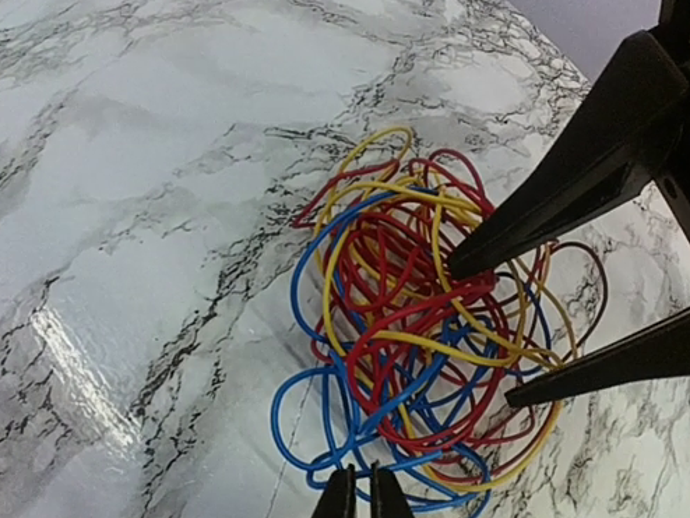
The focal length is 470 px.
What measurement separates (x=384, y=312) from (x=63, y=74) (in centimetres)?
16.5

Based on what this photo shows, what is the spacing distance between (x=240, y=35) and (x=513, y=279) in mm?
178

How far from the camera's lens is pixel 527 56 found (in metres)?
0.321

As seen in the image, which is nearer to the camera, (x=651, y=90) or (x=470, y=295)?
(x=651, y=90)

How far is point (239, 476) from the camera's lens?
0.134m

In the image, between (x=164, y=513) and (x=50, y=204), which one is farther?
(x=50, y=204)

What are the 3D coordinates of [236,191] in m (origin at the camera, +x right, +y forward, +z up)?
(-0.042, 0.177, 0.026)

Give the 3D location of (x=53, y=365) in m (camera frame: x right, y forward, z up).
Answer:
(-0.091, 0.126, -0.034)

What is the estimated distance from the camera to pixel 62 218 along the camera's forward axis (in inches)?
5.72

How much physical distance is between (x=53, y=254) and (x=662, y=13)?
0.197 m

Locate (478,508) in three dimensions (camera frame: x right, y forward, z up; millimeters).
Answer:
(50, 157, -95)

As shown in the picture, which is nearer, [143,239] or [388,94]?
[143,239]

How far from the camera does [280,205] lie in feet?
0.596

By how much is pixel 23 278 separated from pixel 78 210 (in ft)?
0.105

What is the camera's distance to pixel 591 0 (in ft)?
1.161

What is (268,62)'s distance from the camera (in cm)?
21.3

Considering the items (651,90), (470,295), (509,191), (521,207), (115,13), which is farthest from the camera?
(509,191)

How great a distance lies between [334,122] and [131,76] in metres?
0.095

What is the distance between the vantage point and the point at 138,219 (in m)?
0.157

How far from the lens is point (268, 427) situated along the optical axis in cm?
14.5

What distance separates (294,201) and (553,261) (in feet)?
0.453

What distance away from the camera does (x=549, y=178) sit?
0.337ft

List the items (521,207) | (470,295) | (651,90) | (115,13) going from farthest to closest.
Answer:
(115,13)
(470,295)
(521,207)
(651,90)
